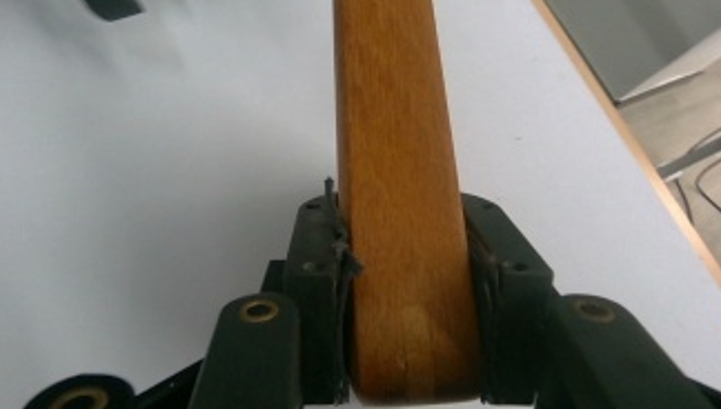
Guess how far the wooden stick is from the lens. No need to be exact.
It's 0.10 m away.
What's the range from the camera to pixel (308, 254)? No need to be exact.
Approximately 0.08 m.
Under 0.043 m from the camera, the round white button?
I can't see the round white button here.
